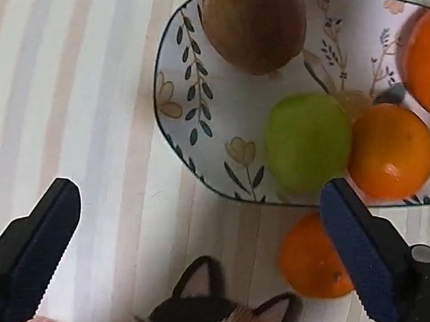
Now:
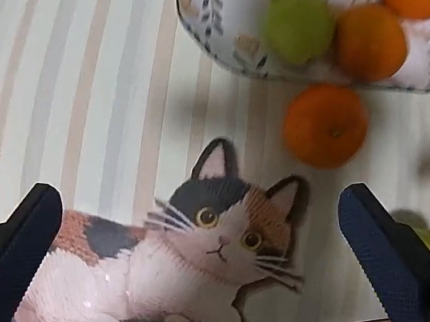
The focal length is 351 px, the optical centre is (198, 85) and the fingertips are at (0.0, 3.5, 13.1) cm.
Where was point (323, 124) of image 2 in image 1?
[325, 269]
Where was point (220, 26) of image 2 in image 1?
[208, 125]
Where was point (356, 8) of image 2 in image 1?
[378, 105]
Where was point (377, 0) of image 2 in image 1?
[400, 84]
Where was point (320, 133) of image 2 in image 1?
[319, 271]
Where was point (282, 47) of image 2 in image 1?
[284, 172]
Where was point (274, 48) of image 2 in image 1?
[273, 171]
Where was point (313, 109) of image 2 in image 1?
[314, 244]
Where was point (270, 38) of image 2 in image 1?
[270, 157]
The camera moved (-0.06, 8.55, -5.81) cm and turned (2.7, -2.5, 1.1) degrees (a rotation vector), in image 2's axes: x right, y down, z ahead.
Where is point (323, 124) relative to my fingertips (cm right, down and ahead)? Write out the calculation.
In image 1: (325, 269)
Lens distortion: too large to triangulate
Depth ~ 22.3 cm
Right of the camera ~ 8.3 cm
Down from the camera ~ 2.6 cm
Offset = (right, down, depth) - fingertips = (8.3, 2.6, 22.3) - (0.0, 3.5, 13.1) = (8.3, -0.9, 9.2) cm
Is that point where the fingertips would close? no
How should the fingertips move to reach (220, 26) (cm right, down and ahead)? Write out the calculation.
In image 1: (208, 125)
Lens distortion: small
Without the rotation = (208, 125) rotated by (-2.7, 2.5, -1.1) degrees = (224, 142)
Parallax in y = 142 - 26 = 116 px
Pixels from centre = 142 - 85 = 57 px
Depth = (focal length * move down - pixels from centre * move ahead) / parallax = (351 * 8.55 - 57 * (-5.81)) / 116 = (3001.05 - (-331.17)) / 116 = 3332.22 / 116 = 28.7 cm
Right of the camera = (x - centre x) * depth / focal length = (220 - 198) * 28.7 / 351 = 1.8 cm
Down from the camera = (y - centre y) * depth / focal length = (26 - 85) * 28.7 / 351 = -4.8 cm
Offset = (right, down, depth) - fingertips = (1.8, -4.8, 28.7) - (0.0, 3.5, 13.1) = (1.8, -8.3, 15.6) cm
Is that point where the fingertips would close? no
